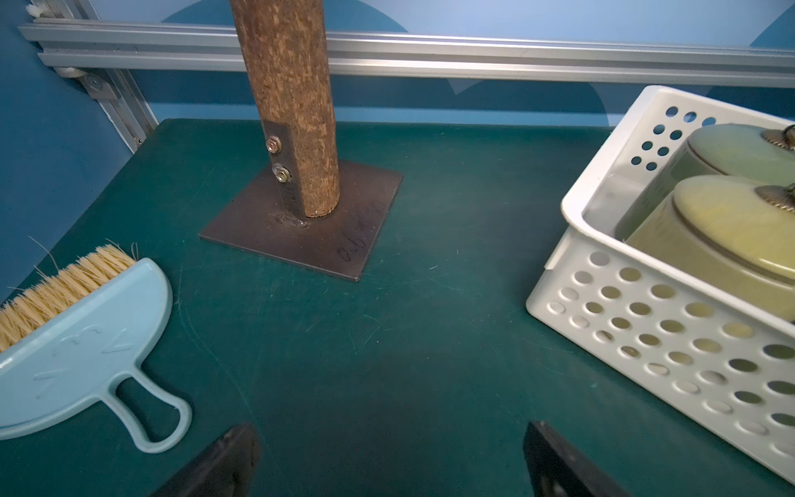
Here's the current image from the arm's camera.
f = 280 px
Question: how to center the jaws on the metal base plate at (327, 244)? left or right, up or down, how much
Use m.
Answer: left: 0.053 / up: 0.003

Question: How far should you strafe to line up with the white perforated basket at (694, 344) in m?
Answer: right: 0.152

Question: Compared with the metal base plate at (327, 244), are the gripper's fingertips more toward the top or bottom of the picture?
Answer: Bottom.

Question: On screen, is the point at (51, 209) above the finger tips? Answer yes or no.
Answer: Yes.

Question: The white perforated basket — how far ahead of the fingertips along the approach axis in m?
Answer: 0.047

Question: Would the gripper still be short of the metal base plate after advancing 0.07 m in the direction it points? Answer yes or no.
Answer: Yes.

